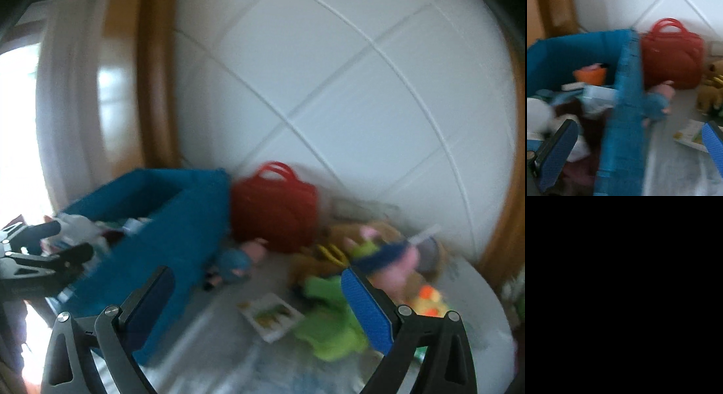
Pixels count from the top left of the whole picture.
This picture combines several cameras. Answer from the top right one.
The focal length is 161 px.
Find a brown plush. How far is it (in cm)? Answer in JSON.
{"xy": [715, 90], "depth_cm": 52.8}
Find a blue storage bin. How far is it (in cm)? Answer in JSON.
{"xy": [623, 108], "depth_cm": 24.0}
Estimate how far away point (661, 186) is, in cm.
36.1
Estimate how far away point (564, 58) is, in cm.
60.4
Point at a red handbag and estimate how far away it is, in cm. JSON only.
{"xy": [672, 59], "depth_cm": 60.9}
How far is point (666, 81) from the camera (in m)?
0.629
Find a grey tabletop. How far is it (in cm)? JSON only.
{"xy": [678, 192], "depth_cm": 34.1}
